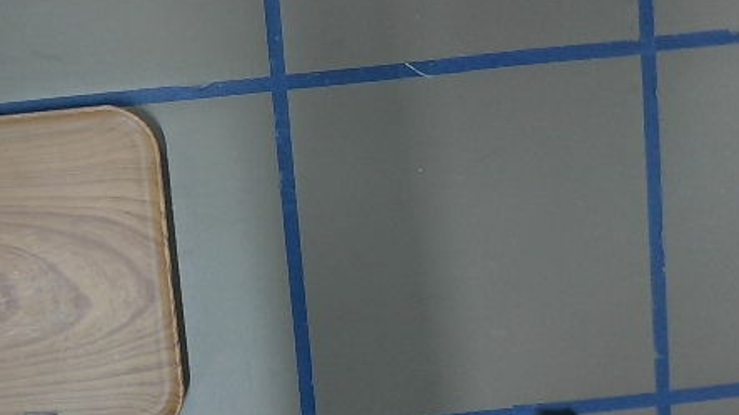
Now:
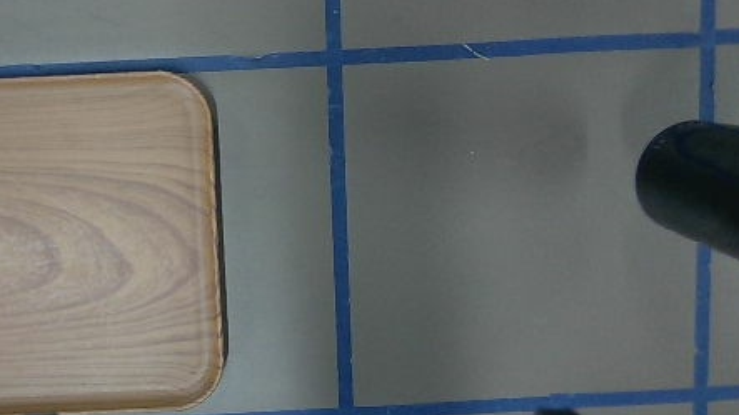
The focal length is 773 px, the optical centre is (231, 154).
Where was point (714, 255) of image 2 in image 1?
[667, 258]
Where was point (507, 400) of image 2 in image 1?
[470, 414]
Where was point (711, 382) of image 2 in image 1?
[673, 385]
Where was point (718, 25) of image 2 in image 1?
[657, 32]
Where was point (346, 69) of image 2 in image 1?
[291, 93]
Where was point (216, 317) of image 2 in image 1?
[174, 346]
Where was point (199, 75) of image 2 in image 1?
[145, 107]
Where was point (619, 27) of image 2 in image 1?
[559, 39]
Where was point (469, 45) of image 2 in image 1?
[411, 64]
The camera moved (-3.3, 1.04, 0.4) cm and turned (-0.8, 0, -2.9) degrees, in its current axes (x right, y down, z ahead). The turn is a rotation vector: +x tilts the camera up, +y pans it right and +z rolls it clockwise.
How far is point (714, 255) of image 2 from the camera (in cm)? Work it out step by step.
Match in image 1: (667, 258)
Lens distortion: small
With the camera's turn undone = (667, 258) rotated by (0.8, 0, 2.9) degrees = (661, 269)
Disparity in x = 661 − 714 = -53 px
Pixels from centre = 661 − 231 = 430 px
Depth = (focal length × move right − pixels from centre × move ahead) ÷ disparity = (773 × (-3.3) − 430 × 0.4) ÷ (-53) = (-2550.9 − 172) ÷ (-53) = -2722.9 ÷ (-53) = 51.4 cm
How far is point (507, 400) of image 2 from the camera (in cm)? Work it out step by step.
Match in image 1: (470, 414)
Lens distortion: small
With the camera's turn undone = (470, 414) rotated by (0.8, 0, 2.9) degrees = (456, 414)
Disparity in x = 456 − 507 = -51 px
Pixels from centre = 456 − 231 = 225 px
Depth = (focal length × move right − pixels from centre × move ahead) ÷ disparity = (773 × (-3.3) − 225 × 0.4) ÷ (-51) = (-2550.9 − 90) ÷ (-51) = -2640.9 ÷ (-51) = 51.8 cm
